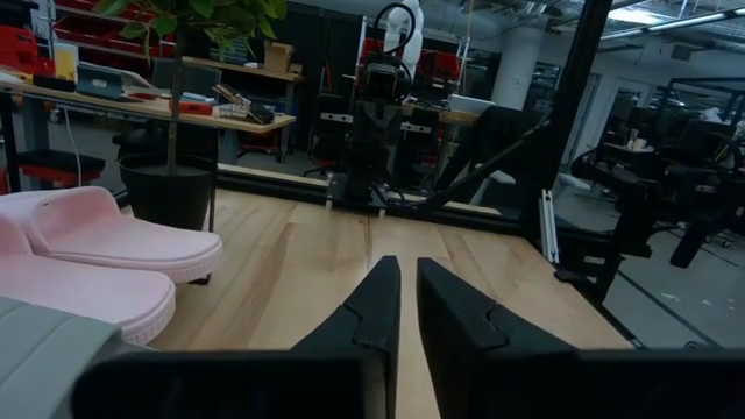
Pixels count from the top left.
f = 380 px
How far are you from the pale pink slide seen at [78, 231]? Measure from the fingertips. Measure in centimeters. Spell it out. Thirty-eight centimetres
